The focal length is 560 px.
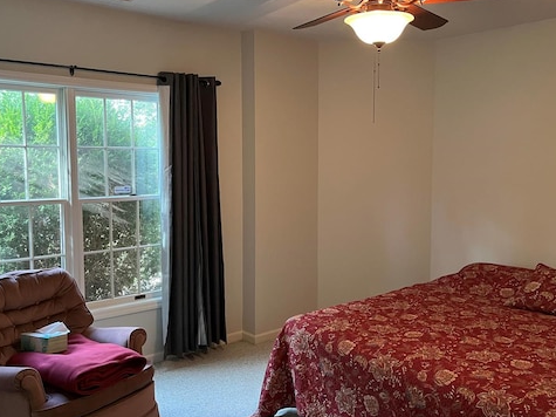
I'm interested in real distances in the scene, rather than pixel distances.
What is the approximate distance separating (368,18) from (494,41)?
230cm

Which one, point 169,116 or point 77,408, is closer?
point 77,408

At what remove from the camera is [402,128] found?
4.77 meters

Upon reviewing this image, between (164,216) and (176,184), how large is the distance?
0.25 meters

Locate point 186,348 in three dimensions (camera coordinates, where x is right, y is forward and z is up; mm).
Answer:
(-682, 4265, -1049)

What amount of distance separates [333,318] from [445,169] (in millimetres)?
2081

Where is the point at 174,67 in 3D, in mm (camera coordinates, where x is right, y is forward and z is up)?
(-759, 4188, 1044)

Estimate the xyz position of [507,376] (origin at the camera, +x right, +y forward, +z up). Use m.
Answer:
(1.00, 2.41, -0.73)

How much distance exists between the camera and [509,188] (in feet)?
13.9

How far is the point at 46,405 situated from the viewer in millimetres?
2631

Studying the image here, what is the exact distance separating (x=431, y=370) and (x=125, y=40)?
2945 mm

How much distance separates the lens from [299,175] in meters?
4.81

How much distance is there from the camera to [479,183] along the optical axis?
4455 millimetres

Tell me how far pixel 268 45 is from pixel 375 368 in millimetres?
2784

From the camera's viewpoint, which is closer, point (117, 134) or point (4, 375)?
point (4, 375)

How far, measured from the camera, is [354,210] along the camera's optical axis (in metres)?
4.89

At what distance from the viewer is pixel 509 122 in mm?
4219

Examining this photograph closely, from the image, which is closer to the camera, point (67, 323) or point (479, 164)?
point (67, 323)

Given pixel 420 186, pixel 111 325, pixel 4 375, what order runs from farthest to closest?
pixel 420 186
pixel 111 325
pixel 4 375

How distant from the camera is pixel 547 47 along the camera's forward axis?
396 cm

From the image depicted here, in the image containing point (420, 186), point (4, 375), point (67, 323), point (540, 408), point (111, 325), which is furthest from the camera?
point (420, 186)

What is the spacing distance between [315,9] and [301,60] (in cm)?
102

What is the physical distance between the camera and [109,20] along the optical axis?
3.86 metres
